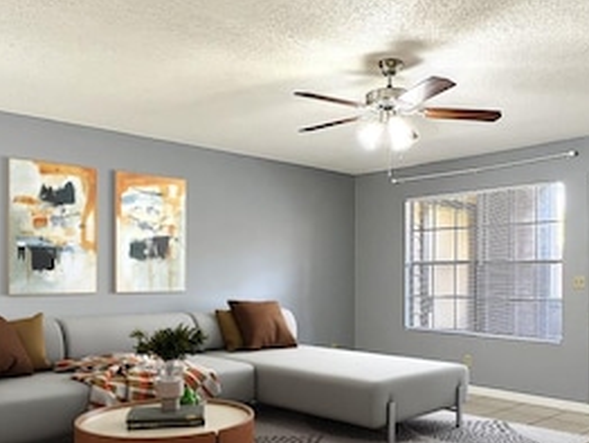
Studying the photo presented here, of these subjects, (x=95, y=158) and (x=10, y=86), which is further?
(x=95, y=158)

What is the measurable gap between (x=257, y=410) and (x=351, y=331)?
7.37 feet

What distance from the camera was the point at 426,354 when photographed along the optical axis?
241 inches

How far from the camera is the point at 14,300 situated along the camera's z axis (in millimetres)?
4592

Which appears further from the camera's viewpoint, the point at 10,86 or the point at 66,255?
the point at 66,255

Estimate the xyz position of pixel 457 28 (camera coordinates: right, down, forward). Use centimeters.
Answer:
(78, -90, 289)

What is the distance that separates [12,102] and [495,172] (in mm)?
4058

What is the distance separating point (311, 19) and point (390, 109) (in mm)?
790

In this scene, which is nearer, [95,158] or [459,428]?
[459,428]

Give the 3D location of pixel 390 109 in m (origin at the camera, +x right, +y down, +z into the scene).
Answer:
(0.55, -0.61, 3.40)

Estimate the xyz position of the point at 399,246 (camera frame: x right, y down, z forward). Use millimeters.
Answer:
(1164, 300, 6488)

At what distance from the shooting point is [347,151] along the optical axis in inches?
226

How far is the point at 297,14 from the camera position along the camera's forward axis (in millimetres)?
2790

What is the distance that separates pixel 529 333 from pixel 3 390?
4.28m

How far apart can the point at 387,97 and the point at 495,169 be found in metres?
2.66

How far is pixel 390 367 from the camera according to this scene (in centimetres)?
423

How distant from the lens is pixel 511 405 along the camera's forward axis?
16.7 feet

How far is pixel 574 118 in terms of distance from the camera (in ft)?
14.6

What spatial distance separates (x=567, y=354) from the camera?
4.97 m

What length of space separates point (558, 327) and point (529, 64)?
8.95 ft

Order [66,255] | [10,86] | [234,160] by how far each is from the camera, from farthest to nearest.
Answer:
[234,160]
[66,255]
[10,86]

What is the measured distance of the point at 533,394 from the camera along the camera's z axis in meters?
5.18

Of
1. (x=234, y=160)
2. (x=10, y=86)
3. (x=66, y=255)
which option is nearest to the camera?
(x=10, y=86)
